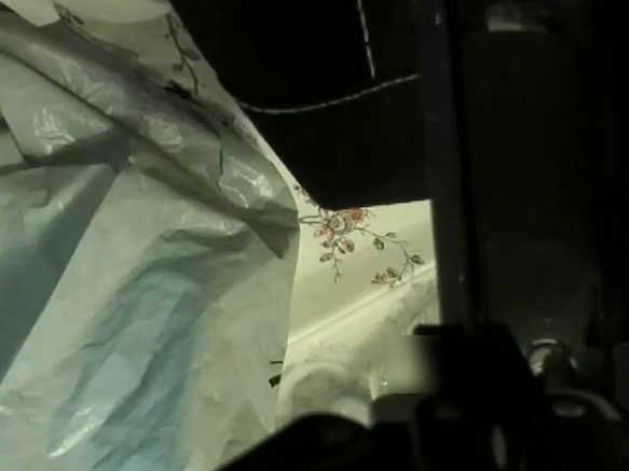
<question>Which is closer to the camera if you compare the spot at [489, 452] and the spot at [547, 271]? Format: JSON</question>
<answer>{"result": "spot at [489, 452]"}</answer>
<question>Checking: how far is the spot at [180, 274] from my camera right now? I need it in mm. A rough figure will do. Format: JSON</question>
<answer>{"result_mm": 332}</answer>
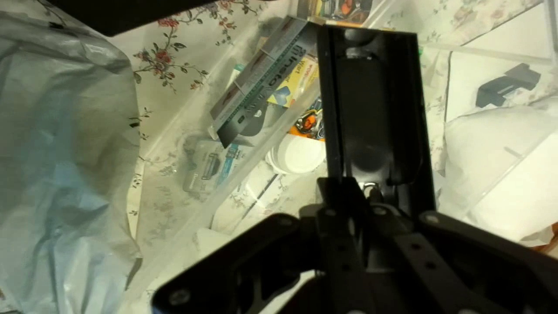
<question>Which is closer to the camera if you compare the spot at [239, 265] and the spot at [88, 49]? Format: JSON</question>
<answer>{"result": "spot at [239, 265]"}</answer>
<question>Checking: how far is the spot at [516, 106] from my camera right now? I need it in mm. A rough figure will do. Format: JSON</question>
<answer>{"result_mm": 746}</answer>
